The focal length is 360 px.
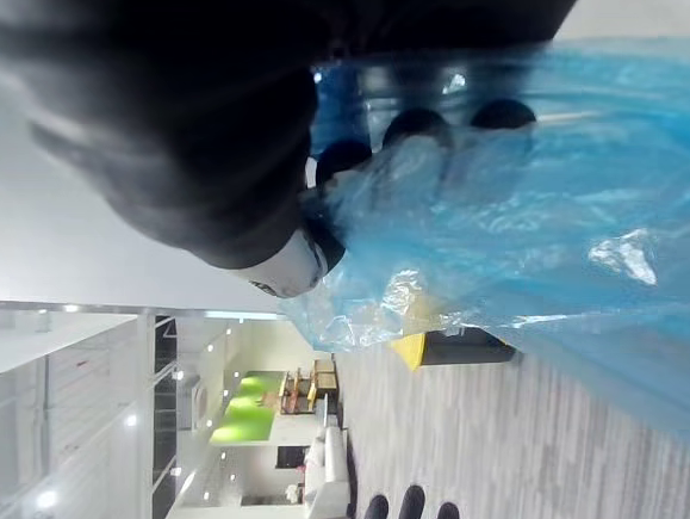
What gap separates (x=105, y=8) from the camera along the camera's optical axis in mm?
38

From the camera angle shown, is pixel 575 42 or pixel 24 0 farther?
pixel 575 42

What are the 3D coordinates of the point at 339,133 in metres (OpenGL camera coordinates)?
(-0.002, 0.033, -0.096)

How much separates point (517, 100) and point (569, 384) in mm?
1142

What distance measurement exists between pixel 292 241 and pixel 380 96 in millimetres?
40

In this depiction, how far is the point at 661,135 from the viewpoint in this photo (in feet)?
0.31

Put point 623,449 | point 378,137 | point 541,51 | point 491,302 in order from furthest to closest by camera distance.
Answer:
point 623,449, point 491,302, point 378,137, point 541,51

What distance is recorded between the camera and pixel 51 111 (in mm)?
46

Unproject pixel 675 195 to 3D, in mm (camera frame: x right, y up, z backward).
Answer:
(91, 18, -99)

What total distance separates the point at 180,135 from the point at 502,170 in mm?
77

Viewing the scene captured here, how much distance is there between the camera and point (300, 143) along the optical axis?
6.6 centimetres

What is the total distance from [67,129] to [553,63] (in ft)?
0.30

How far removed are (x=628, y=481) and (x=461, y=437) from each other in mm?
826

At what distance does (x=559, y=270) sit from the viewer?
11.0 centimetres

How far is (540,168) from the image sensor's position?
96 mm

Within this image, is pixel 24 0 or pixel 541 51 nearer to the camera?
pixel 24 0

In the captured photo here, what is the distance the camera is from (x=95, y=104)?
4.5cm

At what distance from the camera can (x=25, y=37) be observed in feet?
0.13

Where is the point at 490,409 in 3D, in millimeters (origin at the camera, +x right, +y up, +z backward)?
(555, -576, -1364)

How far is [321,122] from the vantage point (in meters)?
0.09

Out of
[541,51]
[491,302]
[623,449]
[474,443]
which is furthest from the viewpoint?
[474,443]

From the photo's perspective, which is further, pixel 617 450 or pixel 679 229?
pixel 617 450
